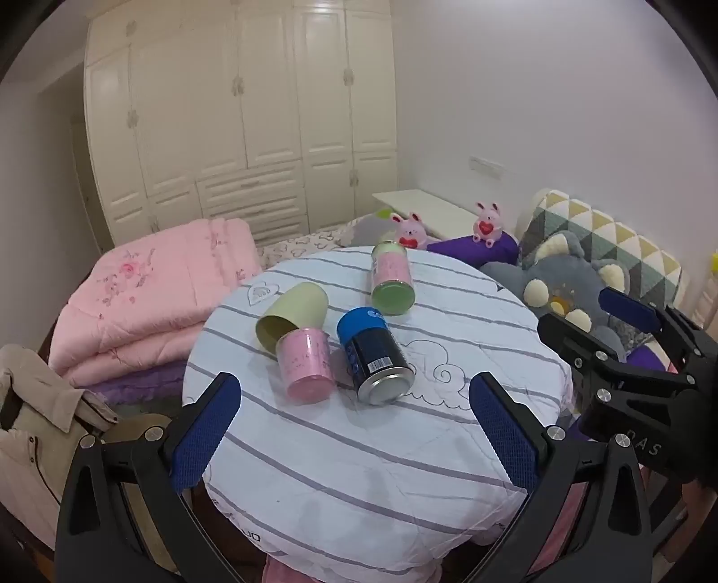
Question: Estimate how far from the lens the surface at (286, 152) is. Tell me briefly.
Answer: Roughly 1.76 m from the viewpoint.

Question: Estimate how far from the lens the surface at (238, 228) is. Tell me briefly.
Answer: Roughly 1.41 m from the viewpoint.

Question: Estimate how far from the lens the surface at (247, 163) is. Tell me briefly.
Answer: Roughly 1.70 m from the viewpoint.

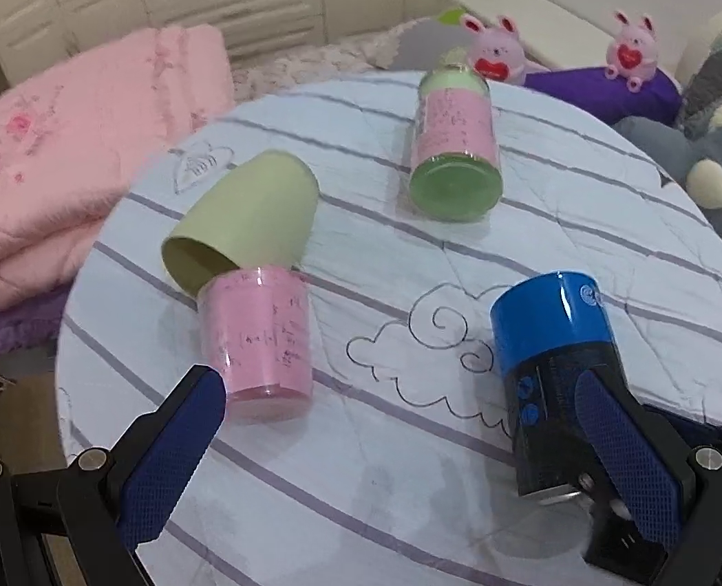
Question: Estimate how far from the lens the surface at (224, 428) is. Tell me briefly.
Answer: Roughly 0.23 m from the viewpoint.

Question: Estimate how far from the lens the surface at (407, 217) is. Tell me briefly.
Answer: Roughly 0.31 m from the viewpoint.

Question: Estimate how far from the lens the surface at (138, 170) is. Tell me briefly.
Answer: Roughly 0.69 m from the viewpoint.

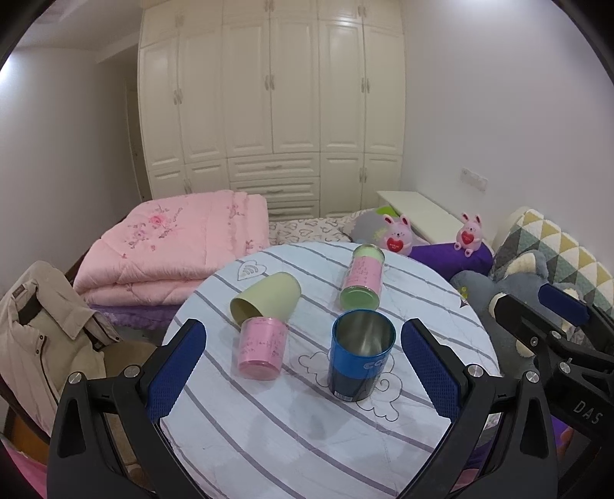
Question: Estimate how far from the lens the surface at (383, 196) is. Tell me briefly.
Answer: Roughly 1.66 m from the viewpoint.

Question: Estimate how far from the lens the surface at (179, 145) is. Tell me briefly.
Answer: Roughly 1.71 m from the viewpoint.

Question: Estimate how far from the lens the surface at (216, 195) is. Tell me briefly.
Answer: Roughly 1.46 m from the viewpoint.

